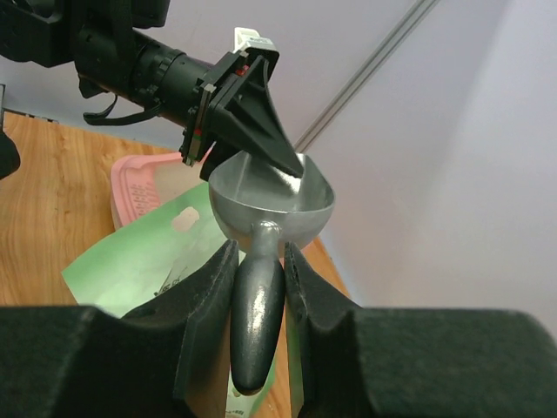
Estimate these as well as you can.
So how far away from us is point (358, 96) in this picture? 93.2cm.
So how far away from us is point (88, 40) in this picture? 26.7cm.
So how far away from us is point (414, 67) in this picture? 82.1cm.
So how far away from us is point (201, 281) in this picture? 9.7cm.
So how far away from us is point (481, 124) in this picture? 70.0cm.
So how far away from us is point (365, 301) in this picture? 84.8cm.
